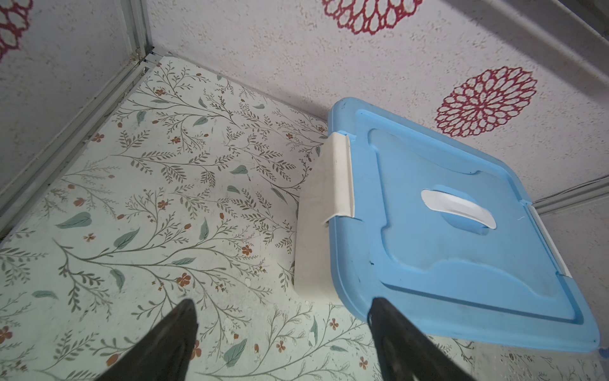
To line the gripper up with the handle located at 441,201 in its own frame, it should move 17.8 centimetres to the right and 3.3 centimetres down.
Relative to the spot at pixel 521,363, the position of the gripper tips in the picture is higher.
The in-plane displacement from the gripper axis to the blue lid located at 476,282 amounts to 18.9 centimetres to the right and 8.3 centimetres down.
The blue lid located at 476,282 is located 22.3 centimetres from the end effector's fingertips.
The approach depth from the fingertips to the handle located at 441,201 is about 14.6 centimetres.
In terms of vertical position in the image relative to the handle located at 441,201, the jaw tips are further down.
